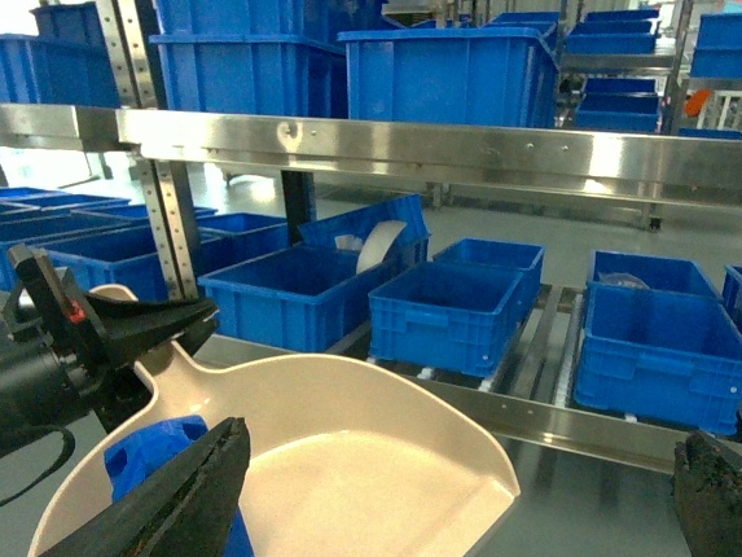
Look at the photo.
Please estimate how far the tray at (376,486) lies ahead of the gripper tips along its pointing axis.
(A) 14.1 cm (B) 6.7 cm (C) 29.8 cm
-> A
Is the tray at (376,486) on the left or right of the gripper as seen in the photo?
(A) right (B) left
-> B
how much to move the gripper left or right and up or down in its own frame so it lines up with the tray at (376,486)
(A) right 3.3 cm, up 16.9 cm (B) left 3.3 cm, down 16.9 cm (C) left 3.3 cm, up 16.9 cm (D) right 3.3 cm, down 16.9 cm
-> B
